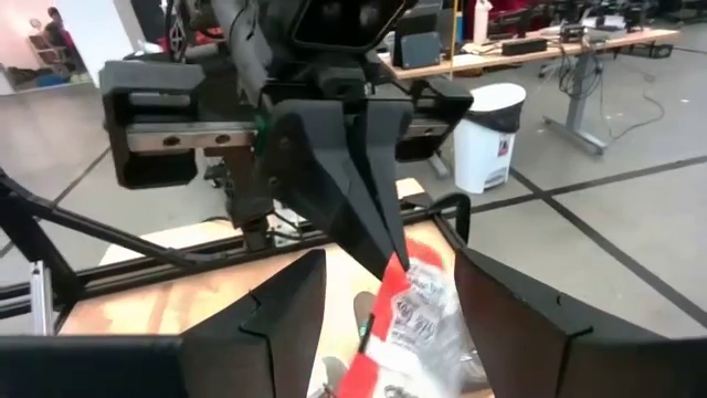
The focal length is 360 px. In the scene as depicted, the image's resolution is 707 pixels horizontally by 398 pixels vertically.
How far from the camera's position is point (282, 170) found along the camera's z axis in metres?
0.17

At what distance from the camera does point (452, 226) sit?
72.0 centimetres

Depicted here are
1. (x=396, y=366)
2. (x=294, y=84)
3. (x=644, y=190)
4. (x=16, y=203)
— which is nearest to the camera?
(x=396, y=366)

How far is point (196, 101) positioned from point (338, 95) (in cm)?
6.3

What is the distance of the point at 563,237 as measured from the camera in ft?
6.27

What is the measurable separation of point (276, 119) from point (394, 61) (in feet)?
7.66

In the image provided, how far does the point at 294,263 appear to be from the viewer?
9.3cm

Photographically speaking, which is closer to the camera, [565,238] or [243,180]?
[243,180]

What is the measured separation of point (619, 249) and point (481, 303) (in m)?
2.15

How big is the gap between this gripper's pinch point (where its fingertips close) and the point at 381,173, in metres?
0.06

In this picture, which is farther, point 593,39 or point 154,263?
point 593,39

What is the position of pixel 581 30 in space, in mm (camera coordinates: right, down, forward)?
(1487, -1122, 2313)

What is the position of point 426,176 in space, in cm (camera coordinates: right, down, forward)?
(52.9, -18.5, 262.0)

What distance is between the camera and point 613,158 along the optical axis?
2544 millimetres

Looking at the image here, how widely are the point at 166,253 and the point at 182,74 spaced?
637 millimetres

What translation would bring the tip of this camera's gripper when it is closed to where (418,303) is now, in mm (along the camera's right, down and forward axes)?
(15, 23, 35)

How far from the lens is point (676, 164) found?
2372 mm

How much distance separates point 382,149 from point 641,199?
2.58 meters

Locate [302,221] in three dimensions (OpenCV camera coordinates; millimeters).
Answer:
(-116, 44, 787)

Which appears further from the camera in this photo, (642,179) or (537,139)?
(537,139)

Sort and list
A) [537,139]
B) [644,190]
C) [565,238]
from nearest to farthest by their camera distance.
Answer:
[565,238] → [644,190] → [537,139]

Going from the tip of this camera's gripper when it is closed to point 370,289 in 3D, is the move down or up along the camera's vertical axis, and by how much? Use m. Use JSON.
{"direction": "down", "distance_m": 0.134}

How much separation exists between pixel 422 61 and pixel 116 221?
7.811 ft

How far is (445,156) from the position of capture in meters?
2.81

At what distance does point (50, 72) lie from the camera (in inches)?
182.85

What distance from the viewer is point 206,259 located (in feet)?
2.32

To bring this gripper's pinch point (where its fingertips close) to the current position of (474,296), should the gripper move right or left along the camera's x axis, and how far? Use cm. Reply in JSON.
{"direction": "right", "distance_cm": 2.0}
